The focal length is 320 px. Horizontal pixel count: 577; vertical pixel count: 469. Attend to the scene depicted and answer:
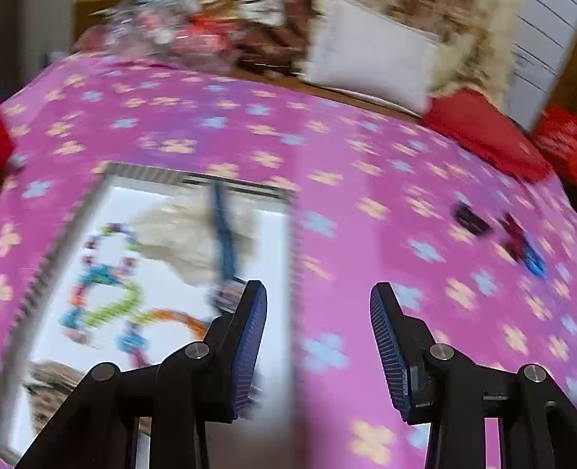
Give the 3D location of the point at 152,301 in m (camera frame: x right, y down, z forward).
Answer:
(-0.122, 0.061, 0.266)

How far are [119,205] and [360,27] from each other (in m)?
0.923

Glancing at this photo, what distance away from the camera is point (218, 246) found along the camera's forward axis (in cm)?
30.3

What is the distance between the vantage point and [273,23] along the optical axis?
31.85 inches

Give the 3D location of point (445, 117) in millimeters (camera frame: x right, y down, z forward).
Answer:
(444, -332, 796)

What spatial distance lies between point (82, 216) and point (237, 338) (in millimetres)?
291

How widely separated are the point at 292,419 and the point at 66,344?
7.71 inches

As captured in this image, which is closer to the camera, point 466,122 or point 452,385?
point 452,385

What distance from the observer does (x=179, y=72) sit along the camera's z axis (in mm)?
669

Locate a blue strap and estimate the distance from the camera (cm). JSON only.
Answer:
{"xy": [223, 232], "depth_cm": 29.8}

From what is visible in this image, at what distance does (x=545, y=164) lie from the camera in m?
0.707

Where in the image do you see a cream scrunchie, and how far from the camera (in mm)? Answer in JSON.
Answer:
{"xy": [175, 232], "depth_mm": 289}

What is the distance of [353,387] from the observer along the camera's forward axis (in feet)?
0.823

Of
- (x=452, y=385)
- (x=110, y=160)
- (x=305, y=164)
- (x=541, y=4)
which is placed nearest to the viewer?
(x=452, y=385)

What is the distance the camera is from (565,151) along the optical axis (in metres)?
0.930

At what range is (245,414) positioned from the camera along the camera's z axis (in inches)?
8.54

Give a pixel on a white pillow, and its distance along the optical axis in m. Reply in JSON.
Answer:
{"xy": [373, 66], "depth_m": 0.853}

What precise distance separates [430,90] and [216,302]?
1066mm

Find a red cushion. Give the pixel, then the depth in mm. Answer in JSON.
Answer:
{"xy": [487, 134], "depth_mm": 717}

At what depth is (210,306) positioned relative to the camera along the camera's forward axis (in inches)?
10.95

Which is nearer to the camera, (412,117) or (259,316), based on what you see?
(259,316)
